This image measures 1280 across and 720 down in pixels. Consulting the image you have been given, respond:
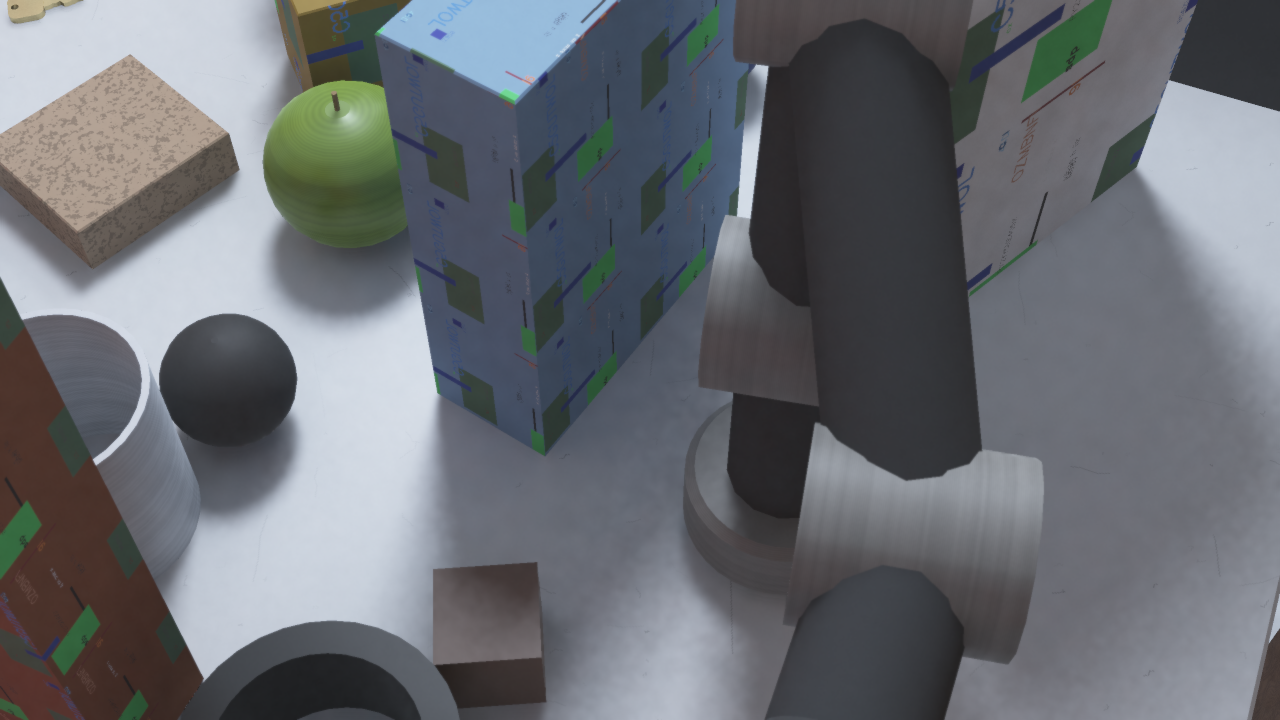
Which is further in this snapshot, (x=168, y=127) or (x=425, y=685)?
(x=168, y=127)

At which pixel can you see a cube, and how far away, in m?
(489, 634), 0.603 m

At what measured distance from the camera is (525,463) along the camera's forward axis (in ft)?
2.277

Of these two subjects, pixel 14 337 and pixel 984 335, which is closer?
pixel 14 337

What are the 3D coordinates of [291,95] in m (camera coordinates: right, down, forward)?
(-0.177, -0.135, 0.823)

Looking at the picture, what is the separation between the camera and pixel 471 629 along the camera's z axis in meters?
0.604

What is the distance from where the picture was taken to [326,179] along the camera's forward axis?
2.331 feet

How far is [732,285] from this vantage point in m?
0.543

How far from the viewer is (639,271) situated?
0.688 meters

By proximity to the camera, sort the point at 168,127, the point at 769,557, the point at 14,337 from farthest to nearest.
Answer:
the point at 168,127, the point at 769,557, the point at 14,337

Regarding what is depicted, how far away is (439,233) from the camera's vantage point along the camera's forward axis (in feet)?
2.010

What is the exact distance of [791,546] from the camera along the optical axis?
630mm

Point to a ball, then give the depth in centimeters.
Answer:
(228, 380), 65.7 centimeters

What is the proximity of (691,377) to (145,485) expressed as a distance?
0.238 metres

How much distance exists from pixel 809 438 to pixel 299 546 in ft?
0.731

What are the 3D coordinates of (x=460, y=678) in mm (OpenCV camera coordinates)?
(-67, 119, 606)

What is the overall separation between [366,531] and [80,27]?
354 mm

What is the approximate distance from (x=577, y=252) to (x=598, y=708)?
0.177 m

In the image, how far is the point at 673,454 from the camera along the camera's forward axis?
697mm
